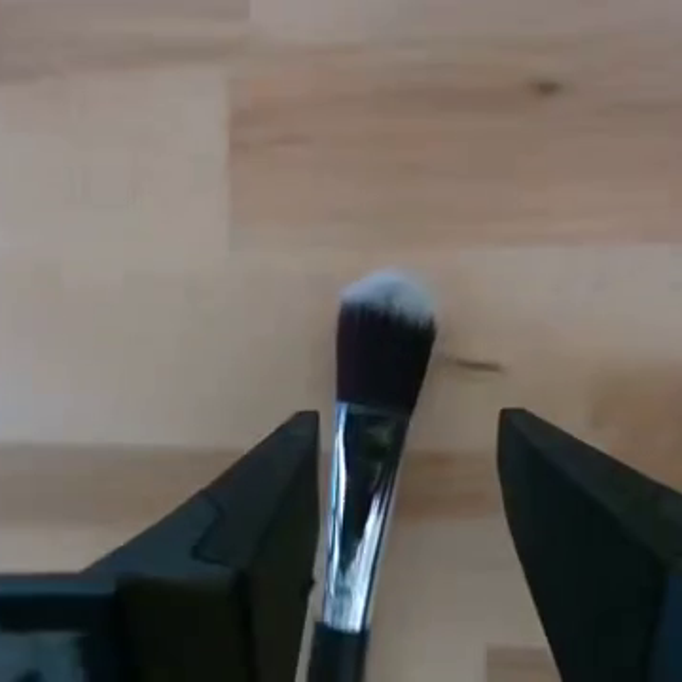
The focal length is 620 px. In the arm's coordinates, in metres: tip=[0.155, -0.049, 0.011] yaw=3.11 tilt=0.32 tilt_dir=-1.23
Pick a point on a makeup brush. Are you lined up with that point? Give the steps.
Makeup brush: at (372, 455)
Where the gripper would land: (424, 416)
Error right in the picture ≈ -0.011 m
Error up in the picture ≈ -0.007 m
Picture right, in the arm's axes = (cos(yaw), sin(yaw)) = (cos(3.11), sin(3.11)) = (-1.000, 0.032)
Picture up, in the arm's axes = (-sin(yaw), cos(yaw)) = (-0.032, -1.000)
Move = error right × picture right + error up × picture up = -0.011 × (-1.000, 0.032) + (-0.007) × (-0.032, -1.000) = (0.011, 0.007) m
Goal = tip + move = (0.155, -0.049) + (0.011, 0.007) = (0.166, -0.042) m
Length of the move = √(0.011² + 0.007²) = 0.013 m
Lined up (within 0.02 m)? 0.013 < 0.02, so yes
